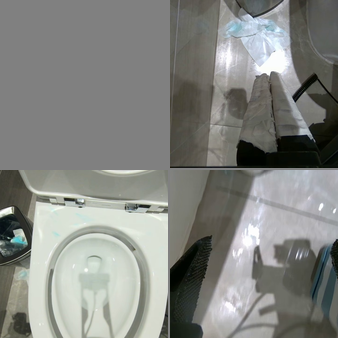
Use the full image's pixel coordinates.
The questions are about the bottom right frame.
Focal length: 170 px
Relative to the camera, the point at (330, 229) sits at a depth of 32.4 centimeters.
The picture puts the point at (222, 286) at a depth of 33.6 centimeters.
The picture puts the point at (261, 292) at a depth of 33.4 centimeters.
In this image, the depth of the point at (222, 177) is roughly 33.8 centimeters.
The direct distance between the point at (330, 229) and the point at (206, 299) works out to 27.5 centimeters.
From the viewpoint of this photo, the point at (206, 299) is 34.1 centimeters away.
